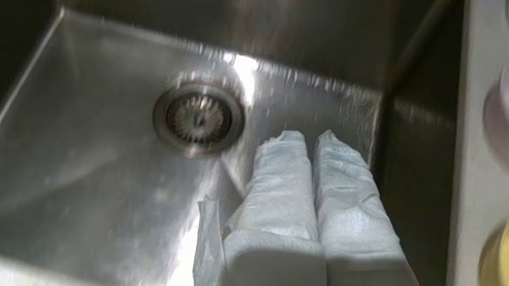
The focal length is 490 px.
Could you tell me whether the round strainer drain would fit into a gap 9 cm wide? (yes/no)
no
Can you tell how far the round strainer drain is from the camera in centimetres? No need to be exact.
about 63 cm
